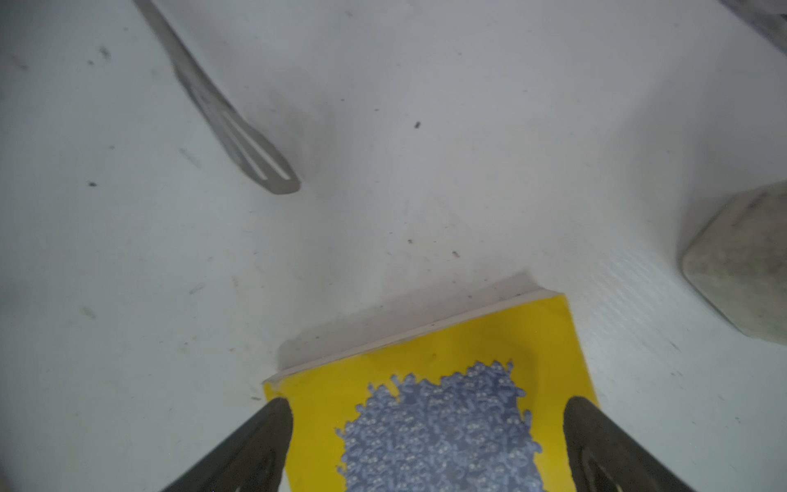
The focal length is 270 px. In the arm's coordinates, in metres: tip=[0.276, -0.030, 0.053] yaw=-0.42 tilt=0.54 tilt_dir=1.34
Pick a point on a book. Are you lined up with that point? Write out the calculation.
Book: pixel (430, 411)
Going straight down, the gripper lands at: (415, 386)
Gap right in the image ≈ 0.007 m
Gap up in the image ≈ -0.010 m
Image right, in the arm's axes = (cos(yaw), sin(yaw)) = (cos(-0.42), sin(-0.42)) = (0.913, -0.408)
Image up, in the arm's axes = (-sin(yaw), cos(yaw)) = (0.408, 0.913)
Move = gap right * image right + gap up * image up = 0.007 * (0.913, -0.408) + (-0.010) * (0.408, 0.913) = (0.002, -0.012) m
Goal = tip + move = (0.276, -0.030) + (0.002, -0.012) = (0.278, -0.042) m
Distance to move = sqrt(0.002^2 + (-0.012)^2) = 0.012 m
Lined up (within 0.02 m)? 0.012 < 0.02, so yes
